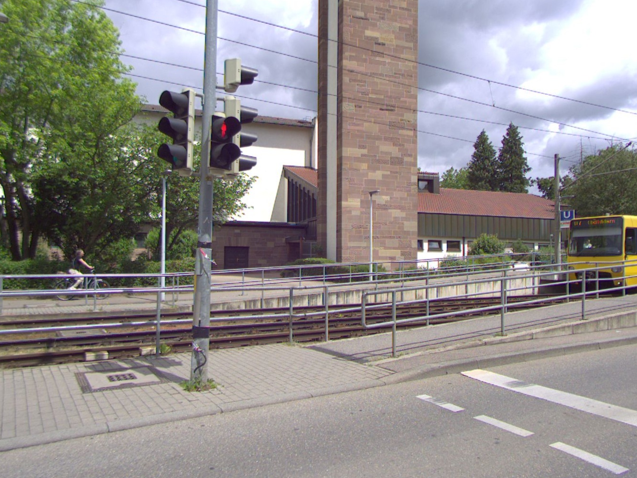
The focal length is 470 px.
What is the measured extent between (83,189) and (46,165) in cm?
253

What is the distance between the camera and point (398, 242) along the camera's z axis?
2886 cm

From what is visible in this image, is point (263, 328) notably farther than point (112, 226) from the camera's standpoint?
No

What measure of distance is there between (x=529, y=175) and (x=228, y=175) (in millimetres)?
57649

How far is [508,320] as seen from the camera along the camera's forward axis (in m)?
8.79

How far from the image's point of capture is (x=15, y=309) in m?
11.2

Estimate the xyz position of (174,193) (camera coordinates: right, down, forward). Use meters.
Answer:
(-5.79, -1.74, 18.47)

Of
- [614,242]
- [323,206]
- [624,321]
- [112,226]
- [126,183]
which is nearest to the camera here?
[624,321]

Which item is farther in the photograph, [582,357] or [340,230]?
[340,230]

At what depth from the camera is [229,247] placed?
37.7 m

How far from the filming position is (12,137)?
15397 millimetres

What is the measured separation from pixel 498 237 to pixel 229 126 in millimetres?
34324

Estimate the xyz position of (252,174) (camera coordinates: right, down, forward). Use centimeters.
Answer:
(-640, -590, 4477)

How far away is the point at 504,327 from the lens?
26.7 feet

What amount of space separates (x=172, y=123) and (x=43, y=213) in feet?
53.8

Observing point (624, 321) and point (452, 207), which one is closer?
point (624, 321)

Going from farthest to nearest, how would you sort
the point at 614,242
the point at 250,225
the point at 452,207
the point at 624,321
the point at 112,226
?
1. the point at 250,225
2. the point at 452,207
3. the point at 614,242
4. the point at 112,226
5. the point at 624,321

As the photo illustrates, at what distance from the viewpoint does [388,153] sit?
28.9 m

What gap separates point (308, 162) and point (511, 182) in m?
25.1

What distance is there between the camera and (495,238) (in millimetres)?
31800

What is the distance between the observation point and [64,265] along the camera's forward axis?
14.8m

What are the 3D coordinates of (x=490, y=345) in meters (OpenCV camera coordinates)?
(2.50, 1.51, 7.04)

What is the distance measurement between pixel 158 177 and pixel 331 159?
14.4 metres
